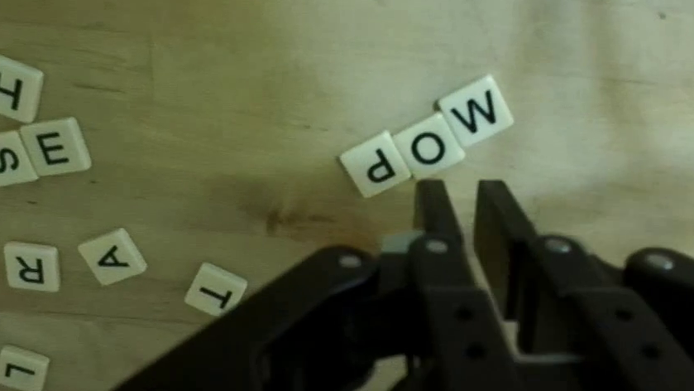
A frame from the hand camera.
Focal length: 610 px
Estimate how far the tile at (111, 256) lies from point (40, 189) in the physical scene. I need it in m. Round it. Number only. 0.03
If I'm looking through this camera, how far away is the tile at (111, 256)? I need it in m. Round it. Number only. 0.23
How far into the scene is point (434, 52), counting from the camera? I need it in m. Round it. Number only. 0.19
quick check: point (270, 20) or point (201, 369) closer to cam? point (201, 369)
So how far away from us is point (169, 206) in this picture? I need it in m. Round it. Number only. 0.22
What is the distance between the camera and point (7, 162)? I need it in m. Round it. Number only. 0.21
What depth does the camera see point (40, 189) at? I need it in m. Round it. Number only. 0.22
